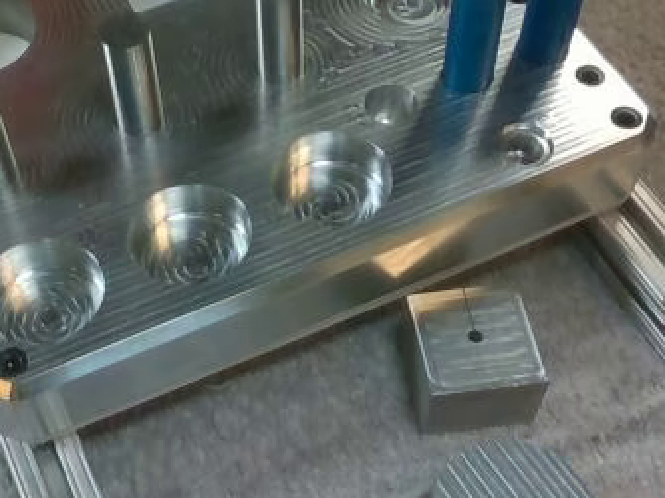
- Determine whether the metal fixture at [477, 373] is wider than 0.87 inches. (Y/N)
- Y
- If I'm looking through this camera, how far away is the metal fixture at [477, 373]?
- 15.5 inches
